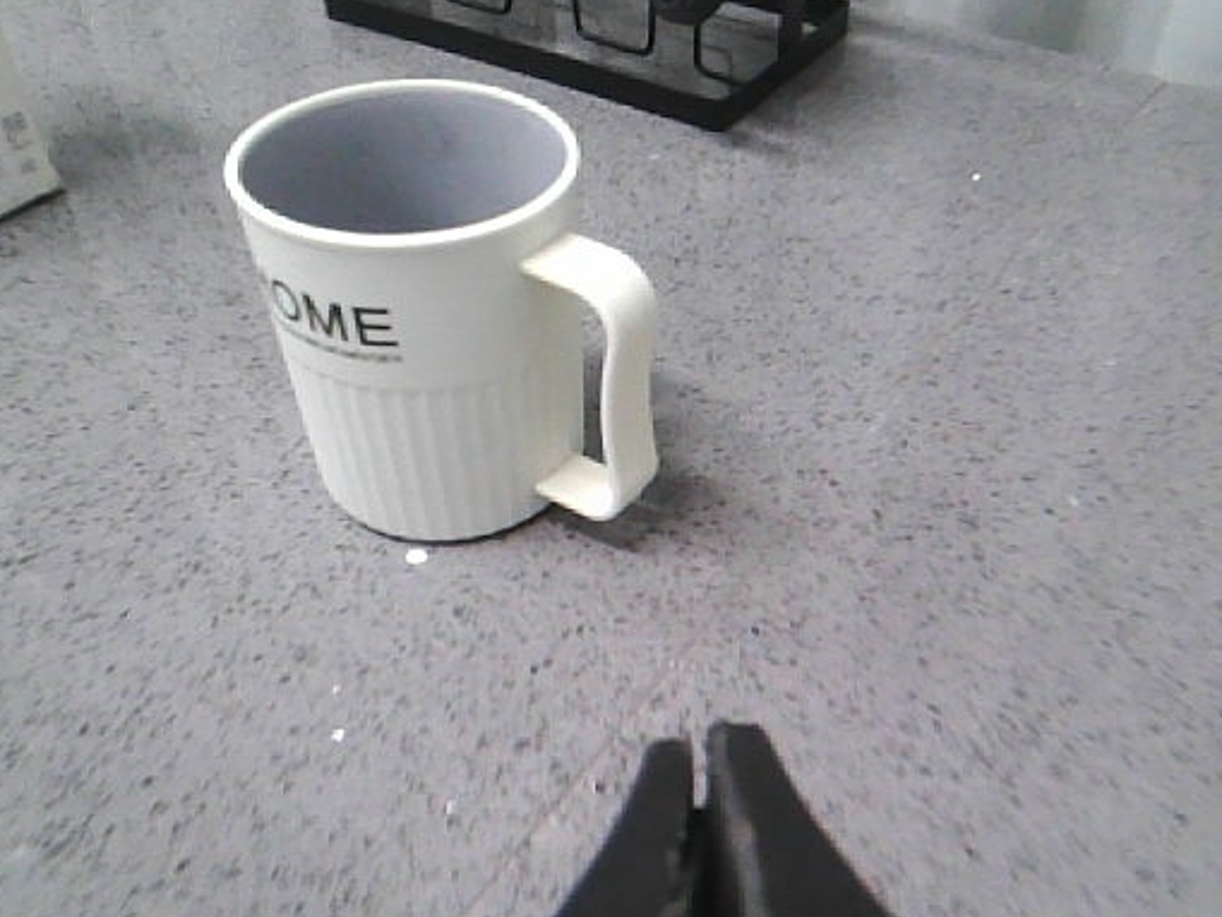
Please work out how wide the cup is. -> I'd say 0.086 m.
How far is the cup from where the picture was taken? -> That's 0.311 m.
